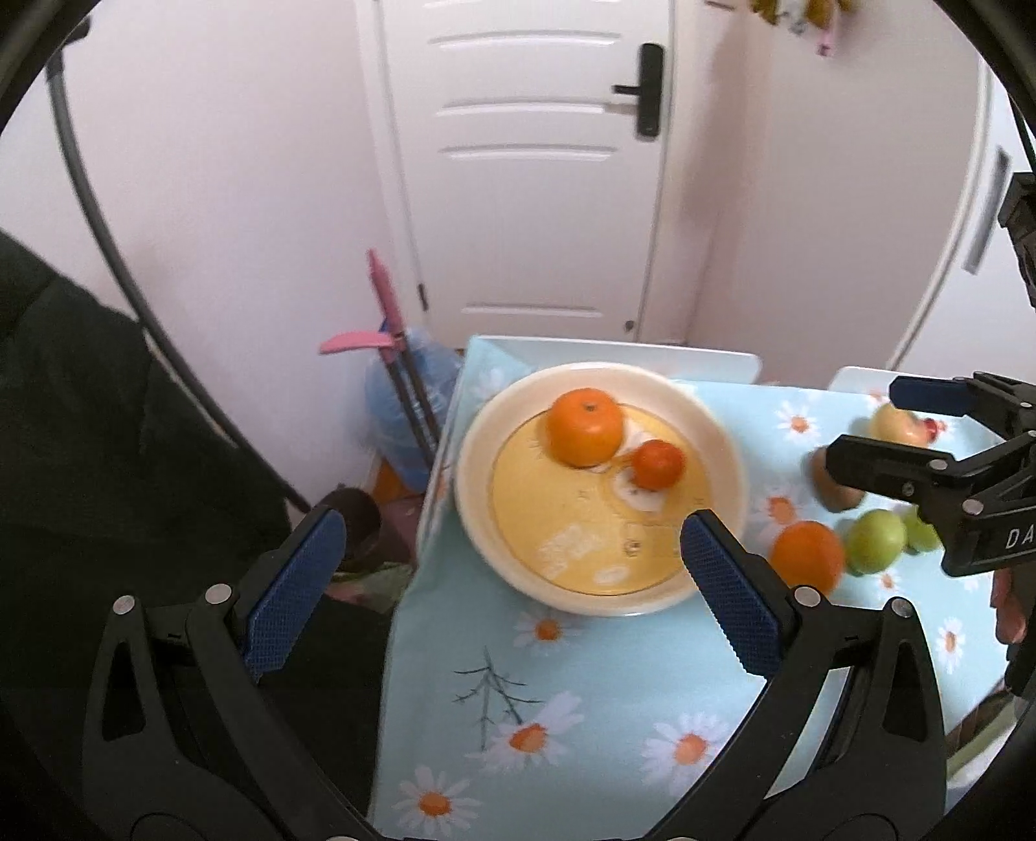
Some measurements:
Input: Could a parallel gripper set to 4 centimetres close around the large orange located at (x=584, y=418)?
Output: No.
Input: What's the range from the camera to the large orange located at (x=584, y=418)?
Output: About 26.5 centimetres.
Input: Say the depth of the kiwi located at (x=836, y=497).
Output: About 23.4 centimetres.
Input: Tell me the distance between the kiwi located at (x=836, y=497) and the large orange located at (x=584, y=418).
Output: About 22.3 centimetres.
